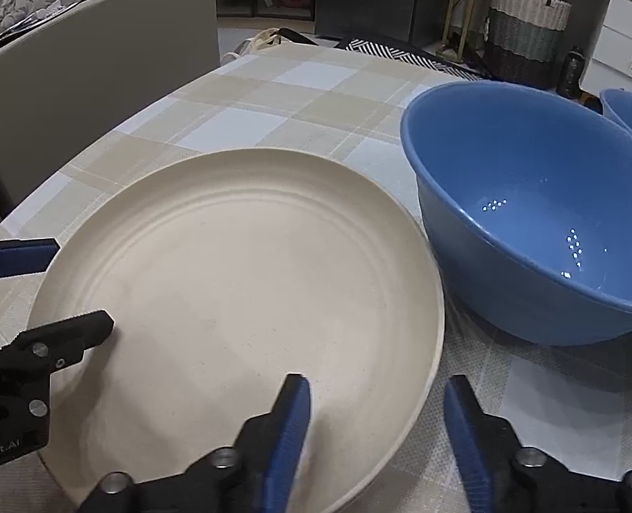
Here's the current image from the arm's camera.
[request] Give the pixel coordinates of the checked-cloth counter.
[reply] [296, 110]
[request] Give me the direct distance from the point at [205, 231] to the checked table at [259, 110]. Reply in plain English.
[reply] Straight-line distance, the point at [205, 231] to the checked table at [259, 110]: 18.4 centimeters.
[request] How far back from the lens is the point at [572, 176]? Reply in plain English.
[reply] The point at [572, 176] has a depth from the camera of 19.7 centimeters.
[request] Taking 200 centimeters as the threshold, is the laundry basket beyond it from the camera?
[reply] no
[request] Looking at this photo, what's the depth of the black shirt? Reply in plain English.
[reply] I can't find the black shirt in this picture.
